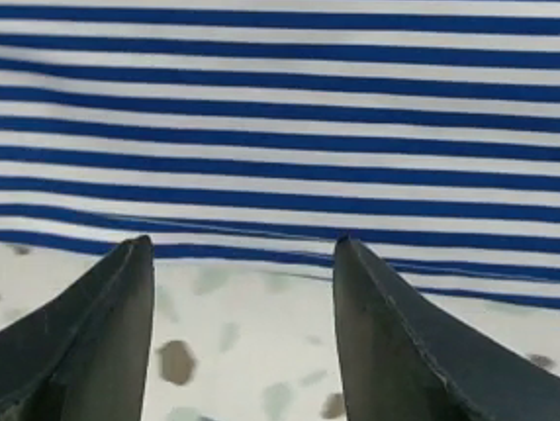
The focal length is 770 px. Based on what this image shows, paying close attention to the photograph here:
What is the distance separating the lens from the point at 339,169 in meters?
0.248

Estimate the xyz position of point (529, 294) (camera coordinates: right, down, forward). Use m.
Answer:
(0.080, 0.027, 0.253)

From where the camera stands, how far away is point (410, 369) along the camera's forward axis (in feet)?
0.282

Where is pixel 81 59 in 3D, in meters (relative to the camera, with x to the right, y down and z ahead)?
(-0.065, -0.050, 0.248)

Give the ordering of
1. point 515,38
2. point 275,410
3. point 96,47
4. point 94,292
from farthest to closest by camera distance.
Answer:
point 275,410
point 96,47
point 515,38
point 94,292

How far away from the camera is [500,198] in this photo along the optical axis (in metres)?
0.243

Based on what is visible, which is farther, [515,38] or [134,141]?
[134,141]

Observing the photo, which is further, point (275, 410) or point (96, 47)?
point (275, 410)

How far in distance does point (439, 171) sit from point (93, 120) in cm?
11.4

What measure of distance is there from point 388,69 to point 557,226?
7.2 centimetres

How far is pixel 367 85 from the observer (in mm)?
236

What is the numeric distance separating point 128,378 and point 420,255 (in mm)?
151

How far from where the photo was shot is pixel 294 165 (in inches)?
9.83

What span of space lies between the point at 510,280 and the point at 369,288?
0.150 meters

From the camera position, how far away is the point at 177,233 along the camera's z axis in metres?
0.265

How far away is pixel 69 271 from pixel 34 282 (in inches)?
0.62

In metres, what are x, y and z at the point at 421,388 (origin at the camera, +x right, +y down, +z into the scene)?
(0.014, 0.018, 0.080)

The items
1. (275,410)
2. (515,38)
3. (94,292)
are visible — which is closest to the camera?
(94,292)

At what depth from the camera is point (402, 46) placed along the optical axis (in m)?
0.230

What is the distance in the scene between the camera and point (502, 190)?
242mm

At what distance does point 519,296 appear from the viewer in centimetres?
25.4

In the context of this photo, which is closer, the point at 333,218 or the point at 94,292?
the point at 94,292
